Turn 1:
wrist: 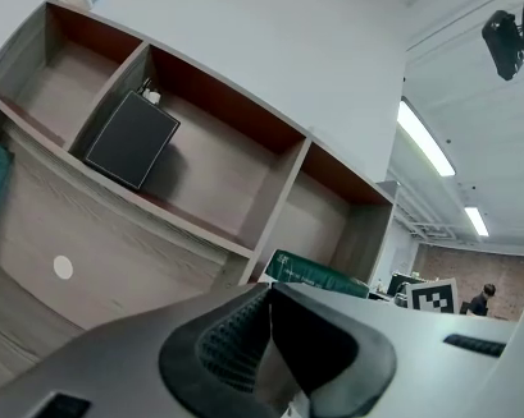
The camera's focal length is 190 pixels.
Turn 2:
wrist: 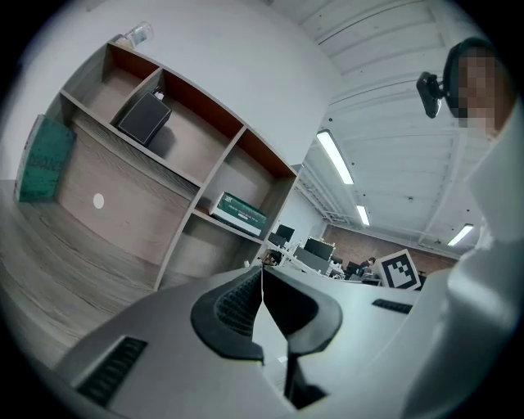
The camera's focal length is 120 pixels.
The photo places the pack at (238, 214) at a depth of 34.1 cm.
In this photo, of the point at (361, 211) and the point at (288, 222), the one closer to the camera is the point at (361, 211).
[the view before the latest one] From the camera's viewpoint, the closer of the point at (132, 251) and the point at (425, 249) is the point at (132, 251).
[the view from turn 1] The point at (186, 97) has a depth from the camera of 34.4 cm.
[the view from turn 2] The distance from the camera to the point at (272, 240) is 323.8 cm.
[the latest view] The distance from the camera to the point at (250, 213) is 36.0 cm.
